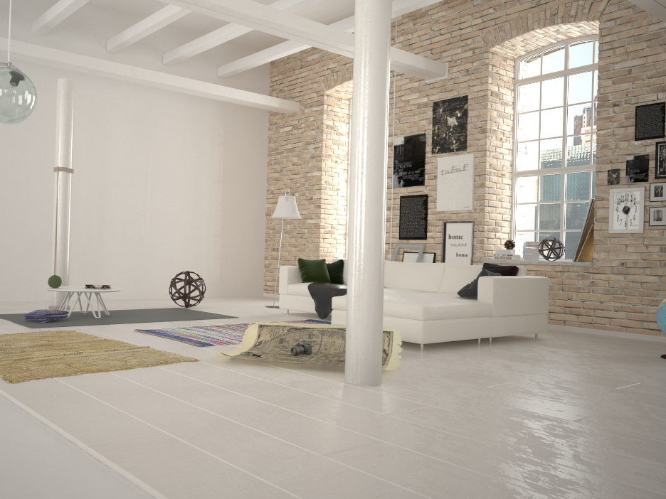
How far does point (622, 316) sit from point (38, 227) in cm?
800

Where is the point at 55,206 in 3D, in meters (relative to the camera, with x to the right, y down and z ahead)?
(-3.68, -0.58, 8.05)

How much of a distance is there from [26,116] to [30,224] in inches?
173

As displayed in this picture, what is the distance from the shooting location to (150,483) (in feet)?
7.23

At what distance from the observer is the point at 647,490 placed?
2560mm

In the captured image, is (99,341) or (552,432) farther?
(99,341)

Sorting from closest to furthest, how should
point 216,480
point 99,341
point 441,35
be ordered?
point 216,480, point 99,341, point 441,35

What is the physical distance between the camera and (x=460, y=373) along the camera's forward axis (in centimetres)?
483

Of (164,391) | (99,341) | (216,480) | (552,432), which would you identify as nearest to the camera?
(216,480)

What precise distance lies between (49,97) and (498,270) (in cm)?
701

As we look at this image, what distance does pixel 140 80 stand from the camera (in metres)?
9.61

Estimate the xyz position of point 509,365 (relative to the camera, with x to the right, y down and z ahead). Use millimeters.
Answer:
(1391, 926, 5343)

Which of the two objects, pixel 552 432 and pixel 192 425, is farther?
pixel 552 432

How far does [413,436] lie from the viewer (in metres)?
3.05

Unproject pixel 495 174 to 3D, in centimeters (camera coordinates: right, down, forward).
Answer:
(223, -104, 923)

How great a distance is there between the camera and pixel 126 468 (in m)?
2.34

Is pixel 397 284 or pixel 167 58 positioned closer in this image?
pixel 397 284

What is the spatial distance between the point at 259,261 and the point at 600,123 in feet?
21.3

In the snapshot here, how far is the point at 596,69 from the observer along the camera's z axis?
8.76 metres

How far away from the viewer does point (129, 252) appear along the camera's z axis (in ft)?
34.0

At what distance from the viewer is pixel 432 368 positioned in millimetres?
4981

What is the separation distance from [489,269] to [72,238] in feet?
20.6

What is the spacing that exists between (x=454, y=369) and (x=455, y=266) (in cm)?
300
